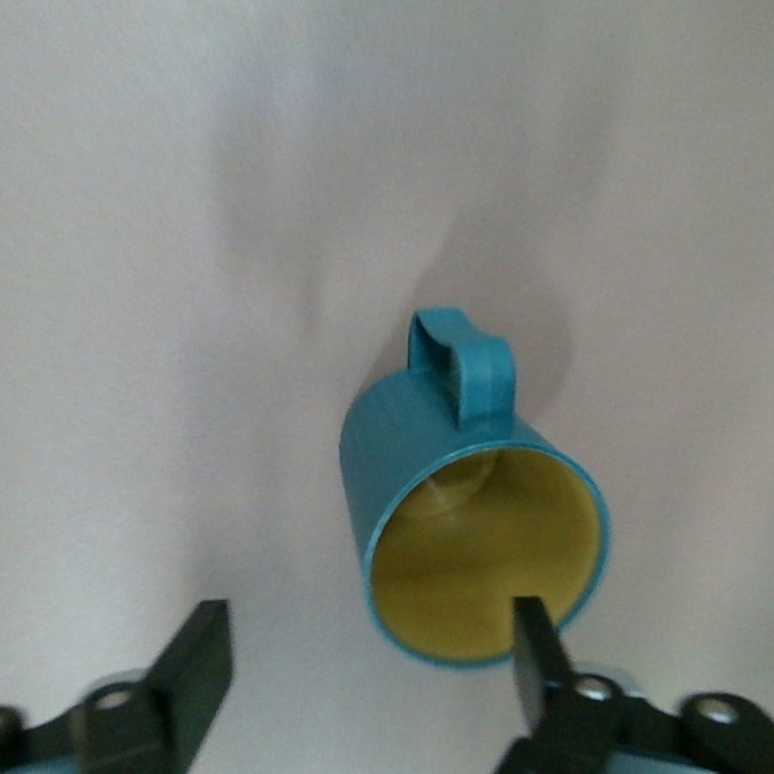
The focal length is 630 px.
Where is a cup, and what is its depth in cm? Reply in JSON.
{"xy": [476, 516], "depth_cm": 25.9}
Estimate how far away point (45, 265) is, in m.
0.226
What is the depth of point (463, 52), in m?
0.234
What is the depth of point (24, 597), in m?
0.265
